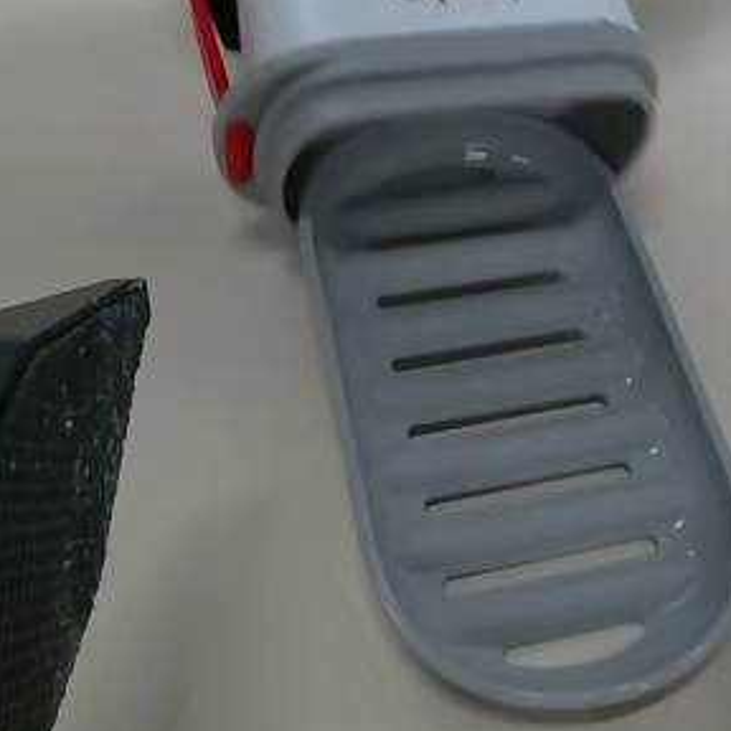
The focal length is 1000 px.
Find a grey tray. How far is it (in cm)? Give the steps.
Position in the image: (559, 539)
Opposite edges: (471, 114), (591, 708)
Apparent span = √((591 - 471)² + (708 - 114)²) = 606 px
True span ≈ 7.8 cm
Distance from the camera = focal length · true span / apparent span = 1000 · 7.8 / 606 = 12.9 cm
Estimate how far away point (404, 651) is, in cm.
12.2
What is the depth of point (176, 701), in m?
0.115
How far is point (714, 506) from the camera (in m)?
0.133
